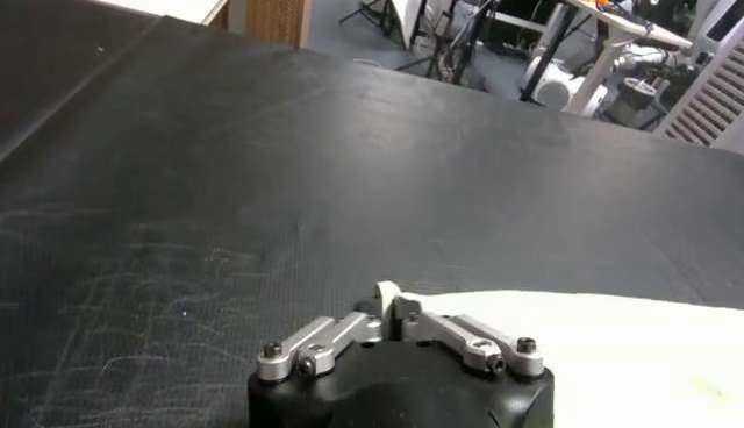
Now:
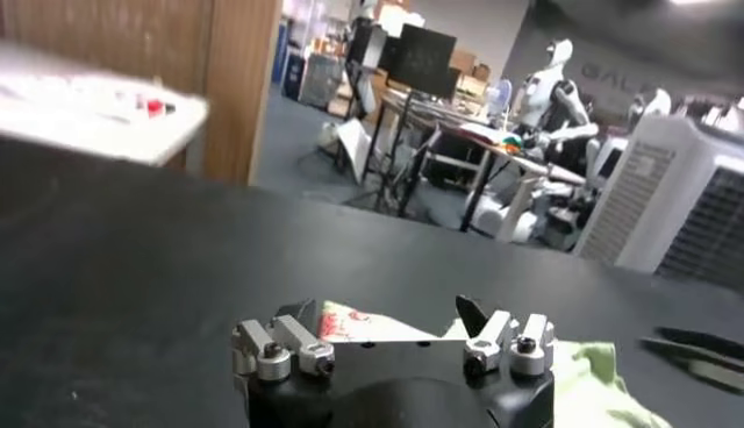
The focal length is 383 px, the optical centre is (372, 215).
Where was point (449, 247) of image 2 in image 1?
[550, 129]
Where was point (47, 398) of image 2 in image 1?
[156, 315]
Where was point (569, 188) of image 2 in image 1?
[660, 54]
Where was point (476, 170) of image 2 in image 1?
[541, 31]
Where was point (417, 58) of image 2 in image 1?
out of view
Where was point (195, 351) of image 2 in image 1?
[299, 260]
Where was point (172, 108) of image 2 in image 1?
out of view
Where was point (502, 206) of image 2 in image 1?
[573, 76]
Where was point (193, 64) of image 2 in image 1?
out of view
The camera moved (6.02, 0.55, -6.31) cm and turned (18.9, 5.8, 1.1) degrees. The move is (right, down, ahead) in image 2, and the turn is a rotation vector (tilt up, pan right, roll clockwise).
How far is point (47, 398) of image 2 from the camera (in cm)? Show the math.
Match in image 1: (156, 315)
Lens distortion: small
Corrected for the turn = (156, 315) rotated by (-18.9, -5.8, -1.1) degrees = (62, 489)
Parallax in y = 489 - 398 = 91 px
Pixels from centre = 489 - 215 = 274 px
Depth = (focal length * move down - pixels from centre * move ahead) / parallax = (383 * 0.55 - 274 * (-6.31)) / 91 = (210.65 - (-1728.94)) / 91 = 1939.59 / 91 = 21.3 cm
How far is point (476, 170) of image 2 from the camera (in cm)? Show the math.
Match in image 1: (541, 31)
Lens distortion: small
Corrected for the turn = (541, 31) rotated by (-18.9, -5.8, -1.1) degrees = (481, 171)
Parallax in x = 481 - 476 = 5 px, too small to triangulate
Estimated depth ≈ 401.0 cm
